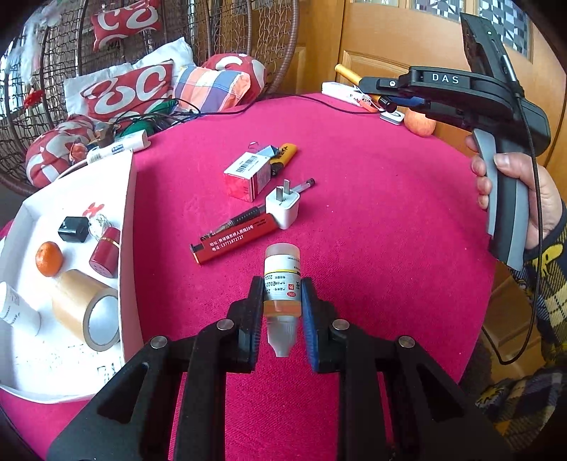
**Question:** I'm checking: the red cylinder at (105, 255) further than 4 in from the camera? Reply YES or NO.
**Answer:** YES

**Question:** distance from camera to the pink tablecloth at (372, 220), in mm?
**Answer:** Approximately 227 mm.

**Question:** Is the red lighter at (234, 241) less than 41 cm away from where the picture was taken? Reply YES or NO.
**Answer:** YES

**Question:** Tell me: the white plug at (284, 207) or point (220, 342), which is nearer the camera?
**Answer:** Point (220, 342).

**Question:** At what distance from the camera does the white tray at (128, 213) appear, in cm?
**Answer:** Roughly 18.6 cm from the viewpoint.

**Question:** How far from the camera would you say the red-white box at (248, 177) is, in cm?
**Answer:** It's roughly 21.4 cm from the lens.

